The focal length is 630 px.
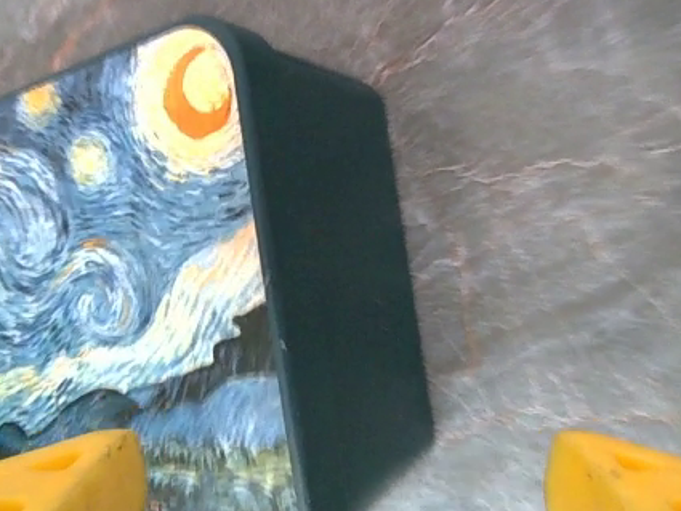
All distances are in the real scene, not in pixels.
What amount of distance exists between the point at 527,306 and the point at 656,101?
0.064 metres

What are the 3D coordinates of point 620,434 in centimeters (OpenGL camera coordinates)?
(7.5, -4.8, -16.9)

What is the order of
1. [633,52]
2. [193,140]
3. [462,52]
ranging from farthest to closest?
1. [462,52]
2. [633,52]
3. [193,140]

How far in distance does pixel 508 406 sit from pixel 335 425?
2.51 inches

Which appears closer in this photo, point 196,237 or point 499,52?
point 196,237

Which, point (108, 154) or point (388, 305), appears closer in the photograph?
point (108, 154)

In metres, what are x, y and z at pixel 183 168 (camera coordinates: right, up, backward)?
(-0.035, 0.019, -0.139)

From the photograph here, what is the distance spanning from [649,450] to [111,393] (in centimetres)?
12.2

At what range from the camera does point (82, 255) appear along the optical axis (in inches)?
6.18

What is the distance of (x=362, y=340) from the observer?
161 mm

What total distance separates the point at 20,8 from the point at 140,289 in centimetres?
20.4

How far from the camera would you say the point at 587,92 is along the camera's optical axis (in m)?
0.165

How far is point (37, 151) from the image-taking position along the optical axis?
163 millimetres

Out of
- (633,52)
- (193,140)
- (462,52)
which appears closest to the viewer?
(193,140)

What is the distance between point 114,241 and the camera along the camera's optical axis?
0.151 meters

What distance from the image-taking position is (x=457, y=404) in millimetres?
191

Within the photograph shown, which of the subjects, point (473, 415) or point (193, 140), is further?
point (473, 415)

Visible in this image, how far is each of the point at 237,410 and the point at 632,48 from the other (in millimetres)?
133

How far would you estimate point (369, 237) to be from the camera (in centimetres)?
17.2

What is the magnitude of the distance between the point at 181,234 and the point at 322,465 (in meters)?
0.059

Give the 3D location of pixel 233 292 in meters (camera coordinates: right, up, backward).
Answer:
(-0.023, -0.008, -0.134)

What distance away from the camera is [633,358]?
0.166 meters

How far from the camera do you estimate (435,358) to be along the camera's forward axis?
19.3 cm
